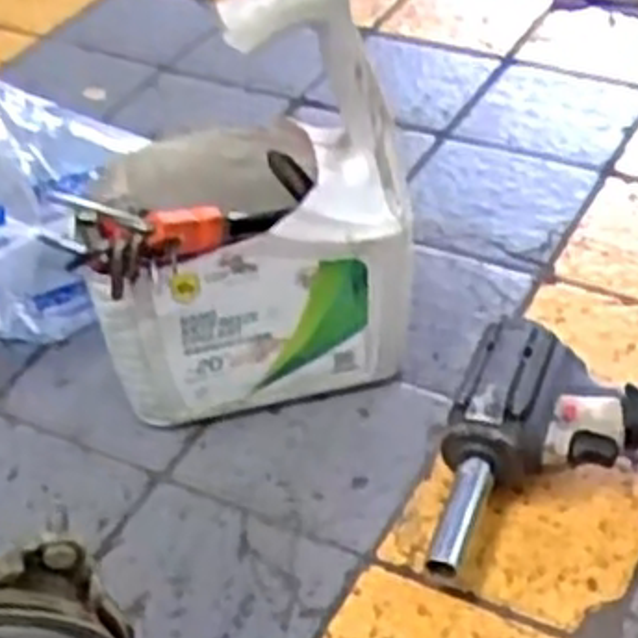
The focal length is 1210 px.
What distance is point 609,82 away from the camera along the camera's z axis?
117.7 cm

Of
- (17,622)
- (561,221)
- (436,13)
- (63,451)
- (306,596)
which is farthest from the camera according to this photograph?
(436,13)

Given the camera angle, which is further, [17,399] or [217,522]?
[17,399]

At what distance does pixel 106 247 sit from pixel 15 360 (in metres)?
0.20

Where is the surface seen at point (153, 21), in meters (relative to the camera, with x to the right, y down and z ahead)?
(-0.190, -0.340, 1.390)

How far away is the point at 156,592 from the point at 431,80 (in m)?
0.67

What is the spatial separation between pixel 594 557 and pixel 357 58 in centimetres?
34.3

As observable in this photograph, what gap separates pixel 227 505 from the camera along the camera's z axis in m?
0.80

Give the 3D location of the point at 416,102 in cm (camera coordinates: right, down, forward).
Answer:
(9.5, -21.1, 118.3)

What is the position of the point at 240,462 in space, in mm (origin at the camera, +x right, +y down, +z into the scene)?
(-54, 99, 834)

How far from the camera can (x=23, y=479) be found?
2.741 feet

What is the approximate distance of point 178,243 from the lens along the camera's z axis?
2.487 ft

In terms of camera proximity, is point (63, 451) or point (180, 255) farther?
point (63, 451)

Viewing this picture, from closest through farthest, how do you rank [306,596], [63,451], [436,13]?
1. [306,596]
2. [63,451]
3. [436,13]

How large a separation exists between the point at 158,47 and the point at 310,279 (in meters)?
0.63

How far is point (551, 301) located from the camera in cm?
93.1

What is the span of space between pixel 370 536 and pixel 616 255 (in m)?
0.35

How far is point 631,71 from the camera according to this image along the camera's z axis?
1.20 metres

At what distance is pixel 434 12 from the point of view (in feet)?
4.46

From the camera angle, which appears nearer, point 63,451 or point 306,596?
point 306,596

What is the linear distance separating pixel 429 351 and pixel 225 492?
19.6cm

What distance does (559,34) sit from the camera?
1278 millimetres

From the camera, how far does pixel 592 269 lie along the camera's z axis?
0.96 m
